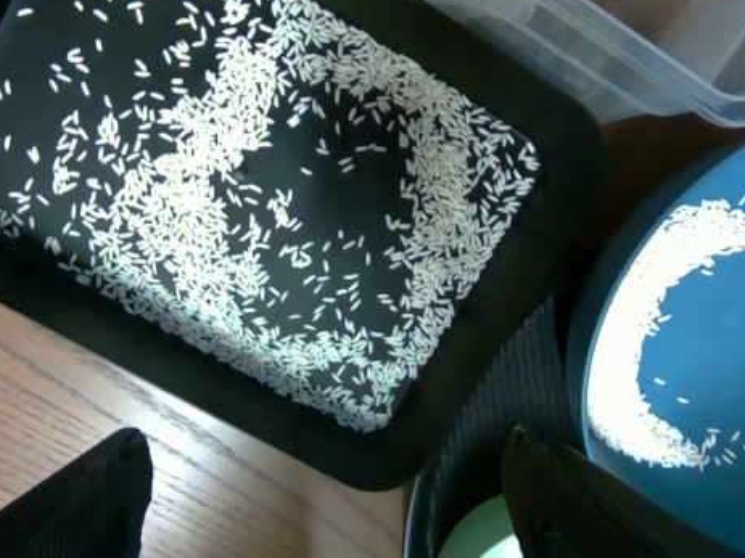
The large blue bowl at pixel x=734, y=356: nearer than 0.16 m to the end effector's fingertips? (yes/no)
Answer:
no
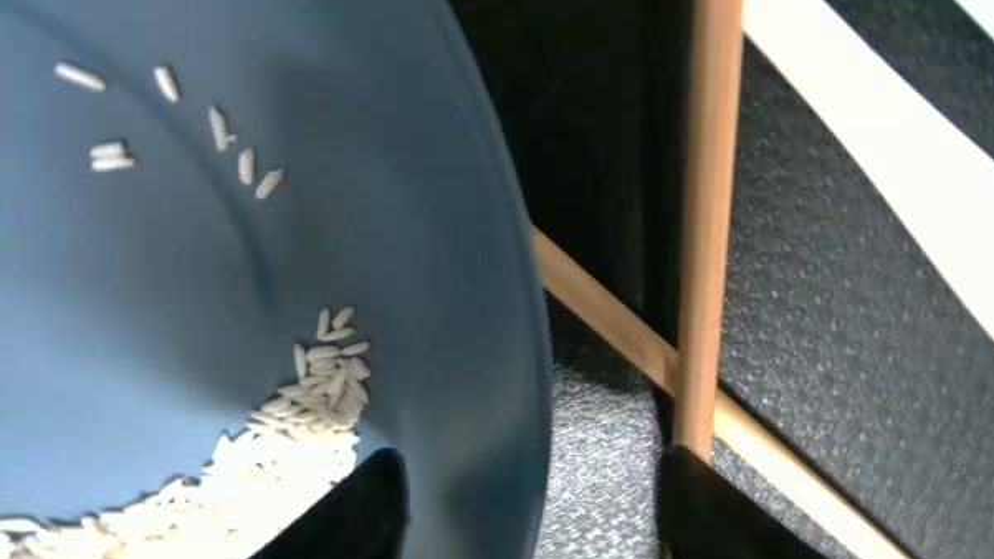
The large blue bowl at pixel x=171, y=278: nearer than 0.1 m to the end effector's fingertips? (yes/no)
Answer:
yes
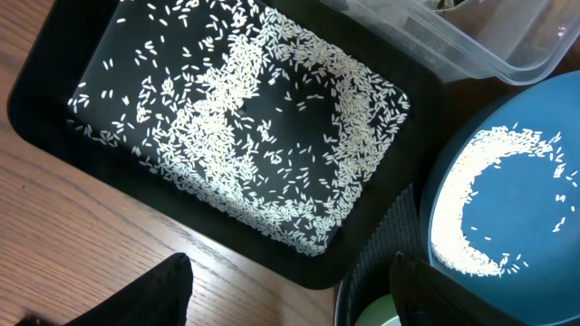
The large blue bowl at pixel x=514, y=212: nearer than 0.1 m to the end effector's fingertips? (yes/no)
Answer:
no
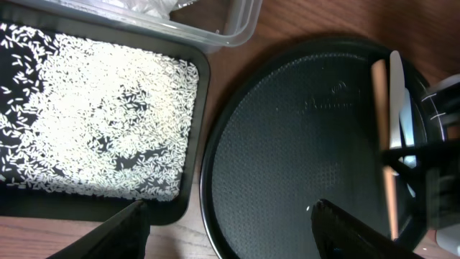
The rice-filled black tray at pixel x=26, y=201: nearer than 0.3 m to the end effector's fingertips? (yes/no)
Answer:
yes
